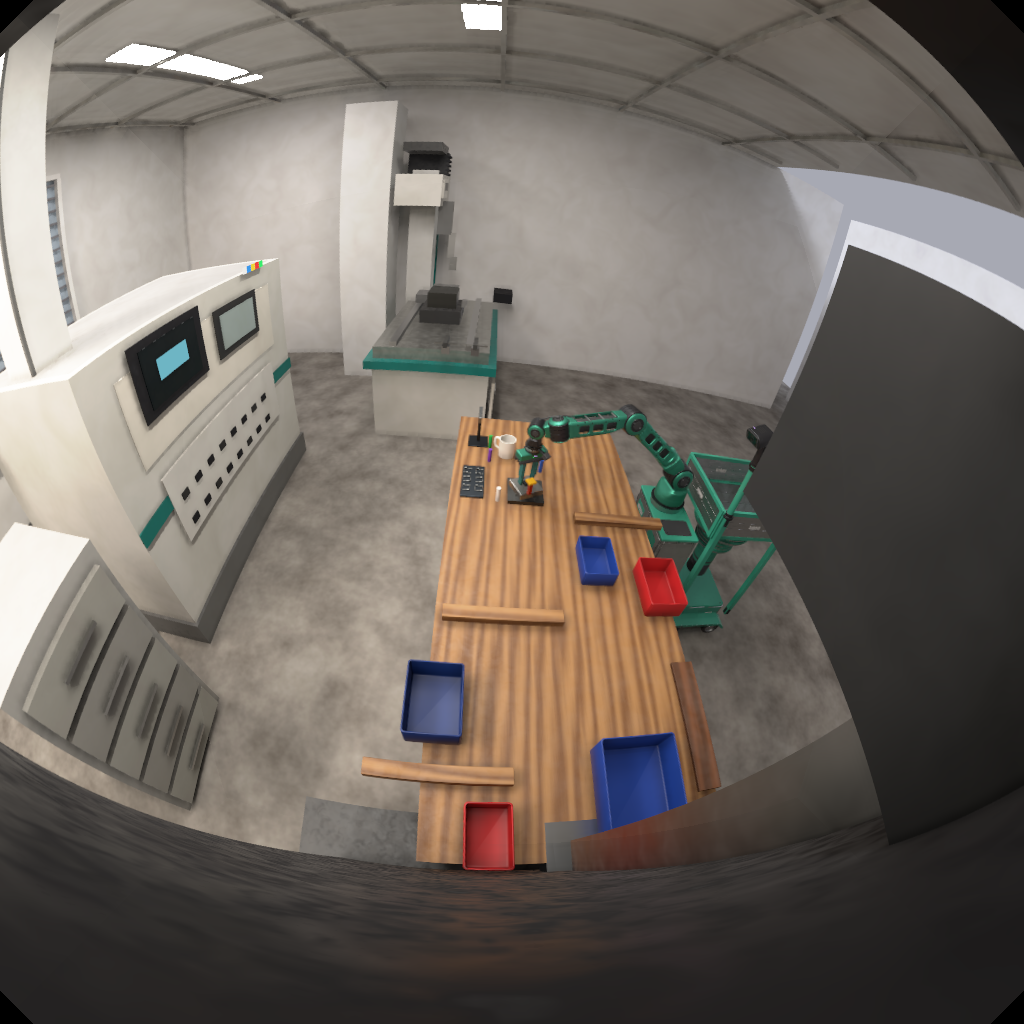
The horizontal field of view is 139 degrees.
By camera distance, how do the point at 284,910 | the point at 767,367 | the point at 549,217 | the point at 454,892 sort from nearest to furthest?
the point at 284,910, the point at 454,892, the point at 549,217, the point at 767,367

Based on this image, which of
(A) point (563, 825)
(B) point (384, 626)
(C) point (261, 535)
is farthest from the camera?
(C) point (261, 535)

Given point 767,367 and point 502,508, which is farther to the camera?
point 767,367

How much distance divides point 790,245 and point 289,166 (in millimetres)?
6116

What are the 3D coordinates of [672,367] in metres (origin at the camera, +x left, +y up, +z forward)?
(-2.132, 1.919, 5.115)

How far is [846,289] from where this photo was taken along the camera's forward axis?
12.9 cm

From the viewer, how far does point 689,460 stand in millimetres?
2052

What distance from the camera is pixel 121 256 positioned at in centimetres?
249.0

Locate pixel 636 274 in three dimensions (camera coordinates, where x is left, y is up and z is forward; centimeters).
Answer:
(-146.6, 279.7, 429.0)

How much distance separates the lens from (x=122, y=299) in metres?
1.627

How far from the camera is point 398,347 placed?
301.4 centimetres

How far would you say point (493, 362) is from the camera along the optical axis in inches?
126.14

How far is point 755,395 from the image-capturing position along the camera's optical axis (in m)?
5.347

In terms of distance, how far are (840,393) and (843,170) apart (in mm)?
4806

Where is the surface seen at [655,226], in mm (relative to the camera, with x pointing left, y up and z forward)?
(-1639, 3261, 3869)

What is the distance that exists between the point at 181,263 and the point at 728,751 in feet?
23.623

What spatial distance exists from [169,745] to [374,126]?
4.725 m

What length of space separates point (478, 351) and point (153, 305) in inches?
87.12

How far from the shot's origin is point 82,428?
3.123 feet

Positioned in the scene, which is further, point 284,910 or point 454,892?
point 454,892

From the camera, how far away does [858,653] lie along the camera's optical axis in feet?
0.403

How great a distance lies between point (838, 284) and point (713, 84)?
357.0cm

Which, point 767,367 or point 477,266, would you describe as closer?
point 477,266
